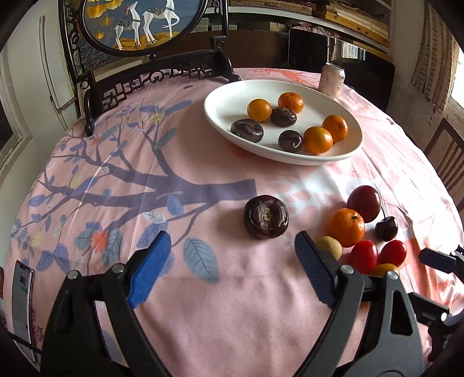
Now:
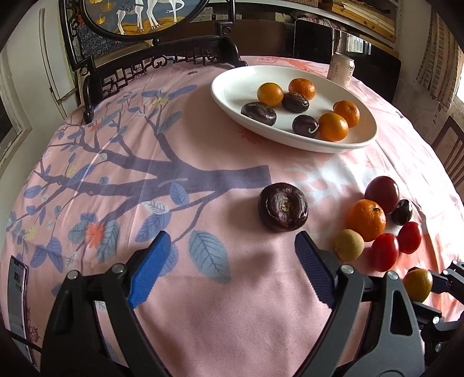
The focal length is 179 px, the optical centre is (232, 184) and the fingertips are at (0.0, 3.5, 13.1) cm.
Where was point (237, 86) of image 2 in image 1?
[229, 102]
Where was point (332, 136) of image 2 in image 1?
[316, 149]
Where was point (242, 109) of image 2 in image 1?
[232, 126]
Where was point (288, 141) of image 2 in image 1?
[273, 156]
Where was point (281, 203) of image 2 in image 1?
[263, 214]
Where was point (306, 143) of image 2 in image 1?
[289, 157]
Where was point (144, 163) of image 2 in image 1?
[143, 177]
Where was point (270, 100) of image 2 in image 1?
[259, 116]
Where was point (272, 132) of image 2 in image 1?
[258, 149]
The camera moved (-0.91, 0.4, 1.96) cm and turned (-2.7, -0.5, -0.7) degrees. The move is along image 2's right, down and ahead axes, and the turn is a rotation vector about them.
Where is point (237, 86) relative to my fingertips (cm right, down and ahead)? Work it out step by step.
In image 1: (229, 102)
Lens distortion: too large to triangulate
Estimated depth ~ 26.5 cm
Right of the camera ~ 1.0 cm
Down from the camera ~ -16.2 cm
From the fingertips = (right, down, depth) - fingertips = (1.0, -16.2, 26.5) - (0.0, 3.5, 13.1) = (1.0, -19.7, 13.4) cm
Between the fingers? no
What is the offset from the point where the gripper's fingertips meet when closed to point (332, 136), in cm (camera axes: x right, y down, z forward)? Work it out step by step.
In image 1: (316, 149)
Lens distortion: too large to triangulate
Estimated depth ~ 17.7 cm
Right of the camera ~ 11.5 cm
Down from the camera ~ -5.5 cm
From the fingertips = (right, down, depth) - fingertips = (11.5, -5.5, 17.7) - (0.0, 3.5, 13.1) = (11.5, -9.0, 4.6) cm
Between the fingers? no
